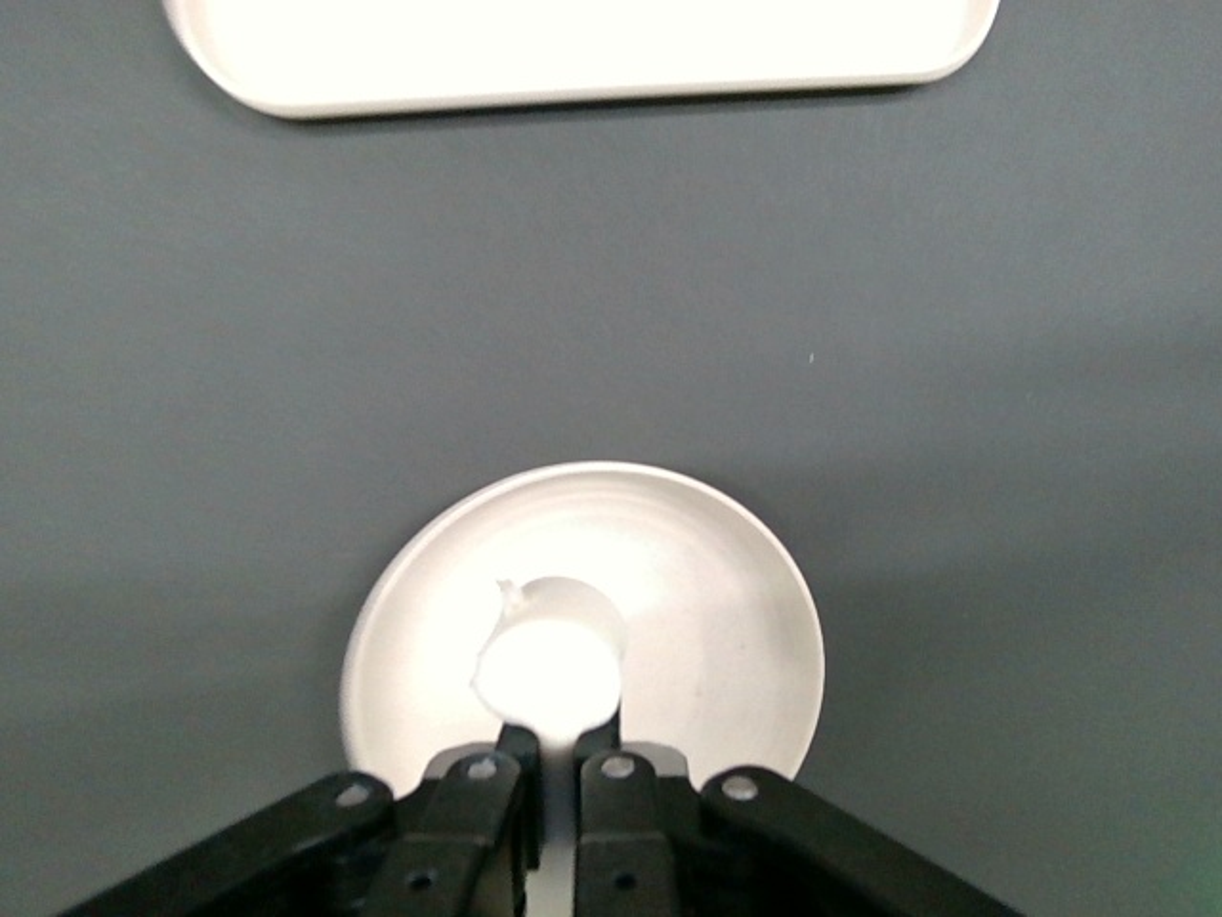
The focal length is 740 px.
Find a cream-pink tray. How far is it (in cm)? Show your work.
Position in the image: (573, 48)
Opposite edges: (193, 60), (969, 60)
Apparent size = 969 − 193 = 776 px
Real size ≈ 28.8 cm
Depth = focal length × real size ÷ apparent size = 740 × 28.8 ÷ 776 = 27.5 cm
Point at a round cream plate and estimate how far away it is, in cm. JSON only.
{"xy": [736, 612], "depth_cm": 31.5}
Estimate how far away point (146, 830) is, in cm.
31.3
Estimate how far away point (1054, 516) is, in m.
0.345
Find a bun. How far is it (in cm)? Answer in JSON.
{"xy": [550, 665], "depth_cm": 13.2}
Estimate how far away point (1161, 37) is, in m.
0.310
